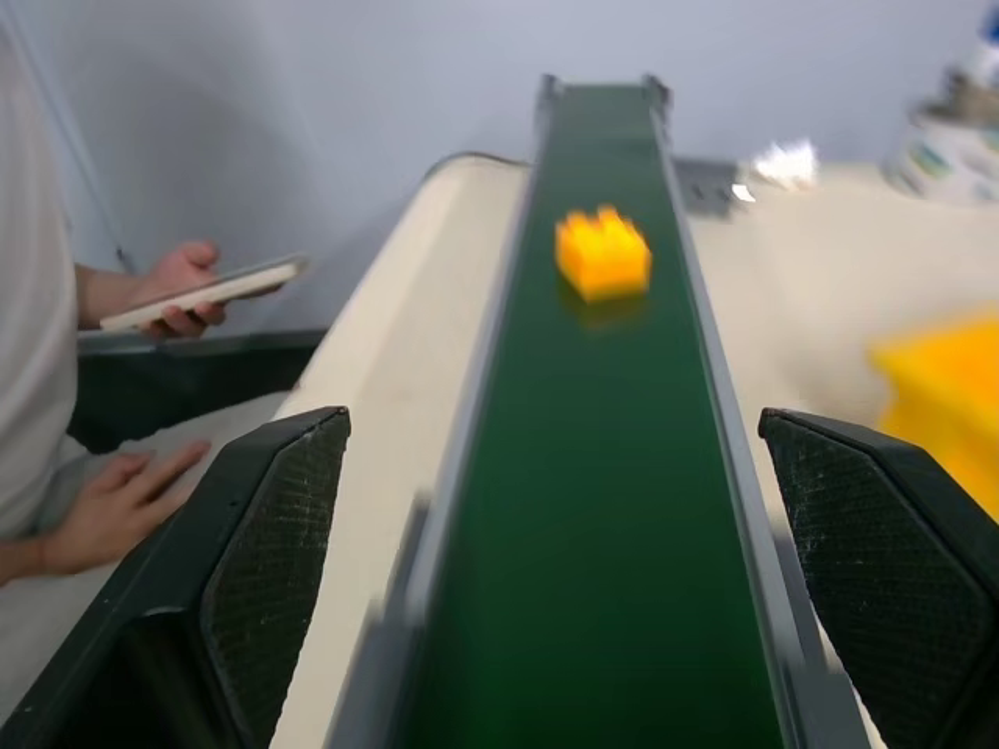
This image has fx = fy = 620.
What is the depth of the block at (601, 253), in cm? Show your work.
True size ≈ 3.9 cm
Edge pixels: (556, 262), (646, 245)
Size in pixels = √((646 - 556)² + (262 - 245)²) = 92 px
Depth = focal length × true size / size in pixels = 620 × 3.9 / 92 = 26.3 cm
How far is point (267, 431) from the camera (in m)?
0.09
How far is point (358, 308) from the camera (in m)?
0.39
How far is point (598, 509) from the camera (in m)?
0.16
